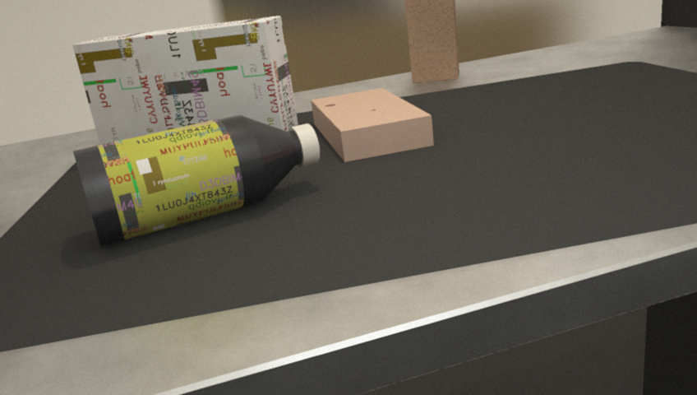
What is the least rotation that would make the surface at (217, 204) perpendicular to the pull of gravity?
Roughly 55°

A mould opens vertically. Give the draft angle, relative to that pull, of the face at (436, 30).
Roughly 0°

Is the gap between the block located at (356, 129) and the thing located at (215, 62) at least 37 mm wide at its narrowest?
No

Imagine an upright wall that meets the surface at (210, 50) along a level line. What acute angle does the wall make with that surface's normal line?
Roughly 90°

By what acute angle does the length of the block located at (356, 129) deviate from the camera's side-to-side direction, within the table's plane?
Roughly 77°

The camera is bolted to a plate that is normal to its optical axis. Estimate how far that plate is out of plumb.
Roughly 20°

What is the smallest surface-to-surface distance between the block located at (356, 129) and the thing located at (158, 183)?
Roughly 44 mm

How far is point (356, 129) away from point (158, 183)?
Roughly 182 mm

